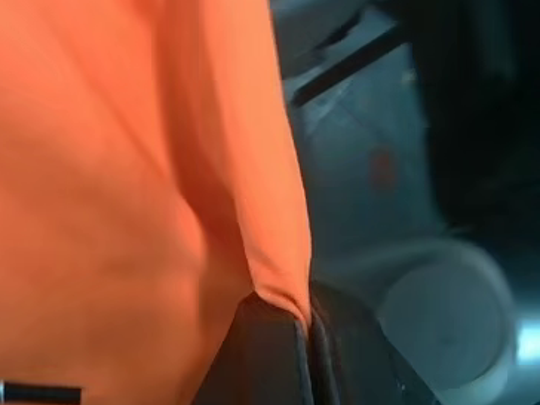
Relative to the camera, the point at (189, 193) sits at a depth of 10 centimetres.
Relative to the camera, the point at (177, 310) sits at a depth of 10 centimetres.
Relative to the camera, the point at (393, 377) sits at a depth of 7 centimetres.
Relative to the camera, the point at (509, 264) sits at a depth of 28 centimetres.
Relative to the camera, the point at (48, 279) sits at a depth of 10 centimetres.
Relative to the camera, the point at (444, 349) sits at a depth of 28 centimetres.
